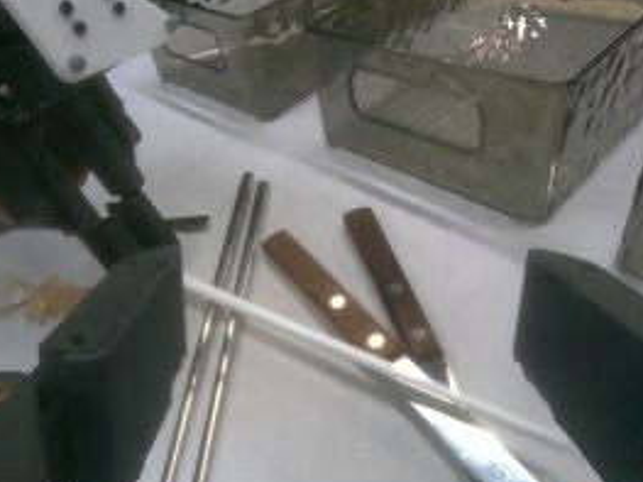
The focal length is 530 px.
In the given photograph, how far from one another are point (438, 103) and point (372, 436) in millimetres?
233

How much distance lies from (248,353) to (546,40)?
34.1 centimetres

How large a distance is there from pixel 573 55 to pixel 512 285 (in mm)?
235

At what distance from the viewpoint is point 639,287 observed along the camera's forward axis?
230mm

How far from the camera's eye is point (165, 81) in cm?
45.3

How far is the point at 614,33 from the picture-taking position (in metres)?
0.408

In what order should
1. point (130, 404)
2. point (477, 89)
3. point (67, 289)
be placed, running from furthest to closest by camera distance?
point (67, 289) → point (477, 89) → point (130, 404)

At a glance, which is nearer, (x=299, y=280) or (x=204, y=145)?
(x=299, y=280)

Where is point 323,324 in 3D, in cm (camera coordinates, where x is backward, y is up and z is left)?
(-23.9, -3.7, -0.1)

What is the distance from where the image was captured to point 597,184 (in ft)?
0.931

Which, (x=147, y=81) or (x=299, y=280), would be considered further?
(x=147, y=81)

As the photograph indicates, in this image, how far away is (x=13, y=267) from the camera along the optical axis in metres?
0.296

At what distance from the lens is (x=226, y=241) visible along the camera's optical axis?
0.936ft

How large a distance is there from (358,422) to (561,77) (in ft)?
0.949

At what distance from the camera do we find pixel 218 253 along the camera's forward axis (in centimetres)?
28.4

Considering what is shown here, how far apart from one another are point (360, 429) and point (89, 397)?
0.148 m

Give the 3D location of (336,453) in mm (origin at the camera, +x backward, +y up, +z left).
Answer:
(-192, -78, -5)

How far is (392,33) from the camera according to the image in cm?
35.6

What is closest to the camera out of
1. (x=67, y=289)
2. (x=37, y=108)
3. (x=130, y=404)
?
(x=130, y=404)

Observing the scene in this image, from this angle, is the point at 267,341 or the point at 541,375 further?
the point at 267,341

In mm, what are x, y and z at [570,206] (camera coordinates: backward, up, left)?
(-274, 17, -126)

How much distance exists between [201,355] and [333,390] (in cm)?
6.2

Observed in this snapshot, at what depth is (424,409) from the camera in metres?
0.194
